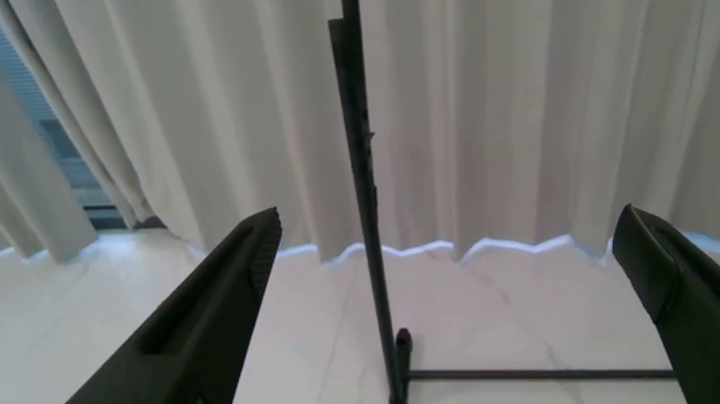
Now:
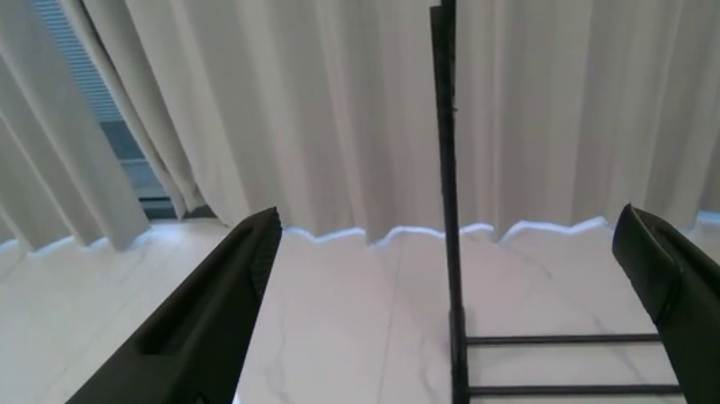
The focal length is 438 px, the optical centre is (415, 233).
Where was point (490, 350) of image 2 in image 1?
[435, 386]
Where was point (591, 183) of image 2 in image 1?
[556, 200]
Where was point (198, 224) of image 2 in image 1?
[149, 235]
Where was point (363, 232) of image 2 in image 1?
[316, 249]
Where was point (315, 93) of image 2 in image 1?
[261, 102]
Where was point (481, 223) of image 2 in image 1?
[442, 240]
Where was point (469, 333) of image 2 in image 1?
[414, 365]
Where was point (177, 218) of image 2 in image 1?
[127, 228]
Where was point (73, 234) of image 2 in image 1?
[12, 245]
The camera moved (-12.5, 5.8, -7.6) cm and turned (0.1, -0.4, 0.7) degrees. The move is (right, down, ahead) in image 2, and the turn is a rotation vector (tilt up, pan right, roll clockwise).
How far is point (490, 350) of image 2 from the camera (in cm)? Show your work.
Same point in image 1: (435, 386)
Lens distortion: small
Corrected for the turn = (435, 386) rotated by (-0.1, 0.4, -0.7) degrees = (440, 387)
Disparity in x = 440 - 490 = -50 px
Pixels from centre = 440 - 415 = 25 px
Depth = (focal length * move right - pixels from centre * move ahead) / disparity = (438 * (-12.5) - 25 * (-7.6)) / (-50) = (-5475 - (-190)) / (-50) = -5285 / (-50) = 105.7 cm
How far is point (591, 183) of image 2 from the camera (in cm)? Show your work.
Same point in image 1: (556, 200)
Lens distortion: small
Corrected for the turn = (556, 200) rotated by (-0.1, 0.4, -0.7) degrees = (559, 199)
Disparity in x = 559 - 591 = -32 px
Pixels from centre = 559 - 415 = 144 px
Depth = (focal length * move right - pixels from centre * move ahead) / disparity = (438 * (-12.5) - 144 * (-7.6)) / (-32) = (-5475 - (-1094.4)) / (-32) = -4380.6 / (-32) = 136.9 cm
